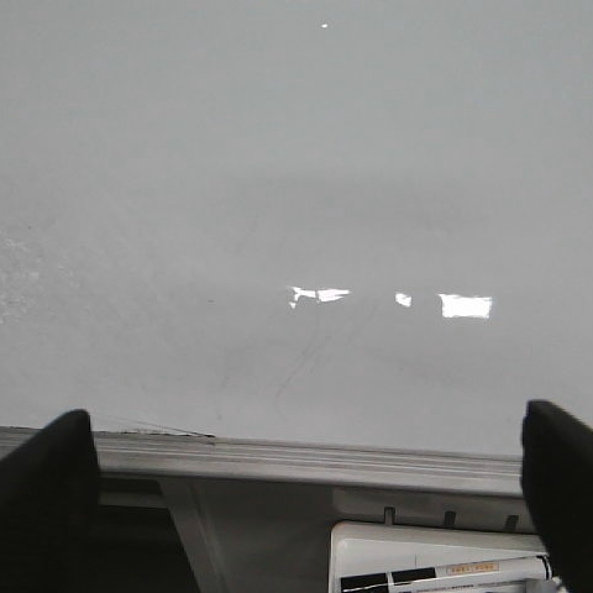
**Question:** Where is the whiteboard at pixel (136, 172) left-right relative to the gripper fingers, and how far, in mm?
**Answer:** Left 85 mm.

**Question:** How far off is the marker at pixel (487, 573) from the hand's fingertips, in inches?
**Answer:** Approx. 13.7 in.

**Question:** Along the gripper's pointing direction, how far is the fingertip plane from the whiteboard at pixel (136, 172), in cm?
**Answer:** Approx. 20.6 cm.

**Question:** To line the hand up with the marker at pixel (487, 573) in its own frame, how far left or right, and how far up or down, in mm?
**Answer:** Right 120 mm; down 251 mm.

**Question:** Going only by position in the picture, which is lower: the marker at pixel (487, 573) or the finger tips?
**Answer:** The marker at pixel (487, 573).

